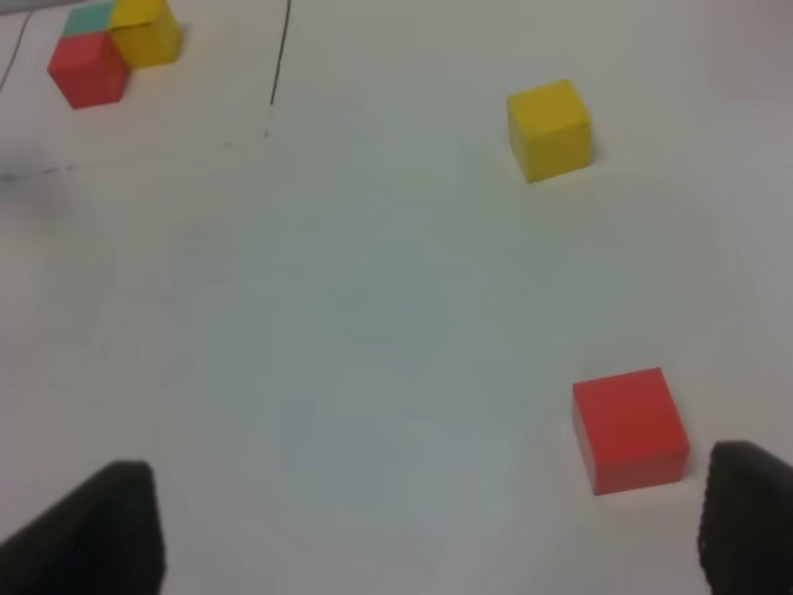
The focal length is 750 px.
Can you tell how far the loose red cube is from the camera?
309 mm
Verify: width of the loose red cube > 30 mm?
yes
